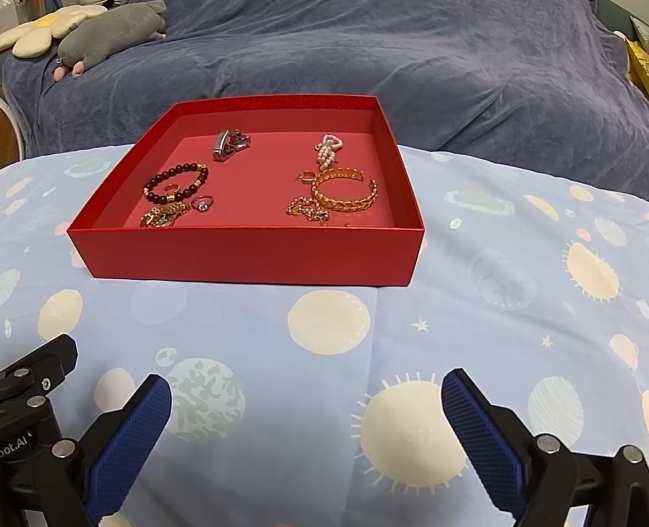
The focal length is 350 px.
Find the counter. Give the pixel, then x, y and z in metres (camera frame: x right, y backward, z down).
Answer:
[303, 359], at (-0.012, -0.192, 0.055)

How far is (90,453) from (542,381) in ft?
0.757

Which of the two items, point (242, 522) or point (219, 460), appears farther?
point (219, 460)

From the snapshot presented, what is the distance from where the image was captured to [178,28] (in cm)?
102.0

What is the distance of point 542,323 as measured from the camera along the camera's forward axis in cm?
20.7

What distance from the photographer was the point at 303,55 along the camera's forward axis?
72.3 cm

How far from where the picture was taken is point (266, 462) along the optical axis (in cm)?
14.9

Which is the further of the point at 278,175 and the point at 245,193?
the point at 278,175

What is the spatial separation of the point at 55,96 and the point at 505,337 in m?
1.272

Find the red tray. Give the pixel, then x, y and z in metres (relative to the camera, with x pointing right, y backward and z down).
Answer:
(247,253), at (-0.047, -0.208, -0.007)

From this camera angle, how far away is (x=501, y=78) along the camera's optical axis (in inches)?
27.98

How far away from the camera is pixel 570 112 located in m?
0.669

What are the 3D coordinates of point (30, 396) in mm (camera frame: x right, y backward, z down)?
(-94, -74, 42)

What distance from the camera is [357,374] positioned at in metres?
0.186

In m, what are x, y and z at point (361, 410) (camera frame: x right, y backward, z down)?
(0.020, -0.171, 0.078)

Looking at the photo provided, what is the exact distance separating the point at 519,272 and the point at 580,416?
11.7cm

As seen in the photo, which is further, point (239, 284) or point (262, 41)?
point (262, 41)

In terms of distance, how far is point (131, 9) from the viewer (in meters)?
0.839

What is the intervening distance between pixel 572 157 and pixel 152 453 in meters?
1.014
